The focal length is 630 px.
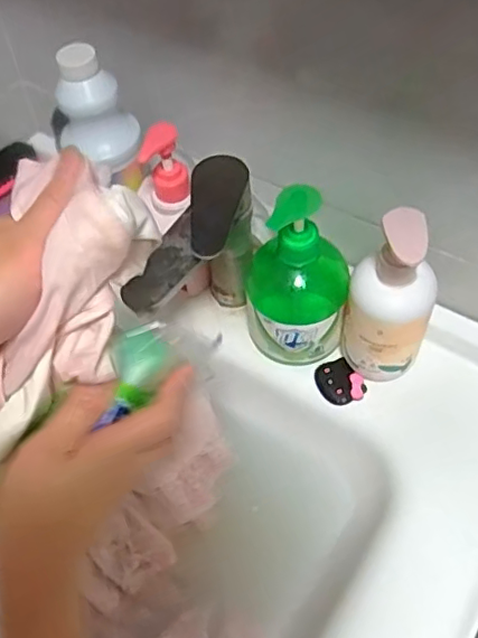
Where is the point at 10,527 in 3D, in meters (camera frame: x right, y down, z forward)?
(-0.104, 0.095, 0.281)

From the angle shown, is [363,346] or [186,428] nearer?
[186,428]

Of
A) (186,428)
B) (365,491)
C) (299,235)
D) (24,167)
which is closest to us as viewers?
(24,167)

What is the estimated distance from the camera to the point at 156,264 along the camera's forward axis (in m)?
0.453

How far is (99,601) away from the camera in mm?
471

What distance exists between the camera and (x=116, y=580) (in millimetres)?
475

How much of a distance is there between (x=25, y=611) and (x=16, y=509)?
44mm

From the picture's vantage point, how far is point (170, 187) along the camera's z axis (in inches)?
19.99

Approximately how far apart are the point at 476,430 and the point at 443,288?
0.388 feet

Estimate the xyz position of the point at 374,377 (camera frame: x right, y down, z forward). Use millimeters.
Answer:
(113, 49, 522)

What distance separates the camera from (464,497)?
46.5 centimetres

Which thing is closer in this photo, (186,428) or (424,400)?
(186,428)

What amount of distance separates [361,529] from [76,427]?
27.7 centimetres

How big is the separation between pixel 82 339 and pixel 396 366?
11.19 inches

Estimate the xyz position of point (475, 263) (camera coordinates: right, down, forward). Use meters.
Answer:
(0.189, -0.044, 0.507)

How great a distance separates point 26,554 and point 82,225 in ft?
0.488

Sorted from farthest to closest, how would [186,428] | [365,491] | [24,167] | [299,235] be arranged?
[365,491], [299,235], [186,428], [24,167]

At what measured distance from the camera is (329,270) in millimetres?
542

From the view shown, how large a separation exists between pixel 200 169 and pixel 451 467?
0.300 m

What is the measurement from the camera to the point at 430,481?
480mm

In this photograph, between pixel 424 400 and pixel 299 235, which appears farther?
pixel 424 400

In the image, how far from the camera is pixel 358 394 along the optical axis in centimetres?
51.8

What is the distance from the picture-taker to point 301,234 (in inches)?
17.71
